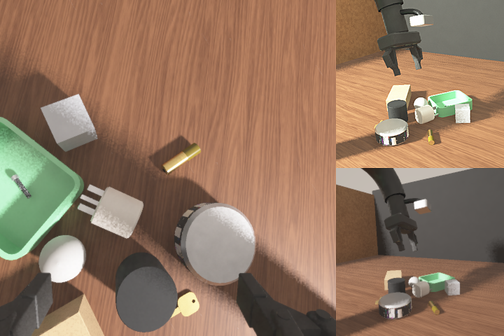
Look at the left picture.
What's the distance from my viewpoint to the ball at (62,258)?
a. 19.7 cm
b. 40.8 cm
a.

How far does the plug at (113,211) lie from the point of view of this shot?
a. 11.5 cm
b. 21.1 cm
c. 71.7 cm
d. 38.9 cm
b.

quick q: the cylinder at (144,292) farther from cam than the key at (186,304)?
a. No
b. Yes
a.

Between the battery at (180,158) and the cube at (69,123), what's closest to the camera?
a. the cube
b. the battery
a.

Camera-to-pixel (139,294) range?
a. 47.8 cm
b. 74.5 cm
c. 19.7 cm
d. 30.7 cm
c.

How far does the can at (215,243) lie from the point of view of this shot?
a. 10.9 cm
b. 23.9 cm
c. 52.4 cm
b.

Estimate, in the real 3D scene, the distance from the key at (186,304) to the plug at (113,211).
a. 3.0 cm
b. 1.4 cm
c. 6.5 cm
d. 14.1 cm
d.

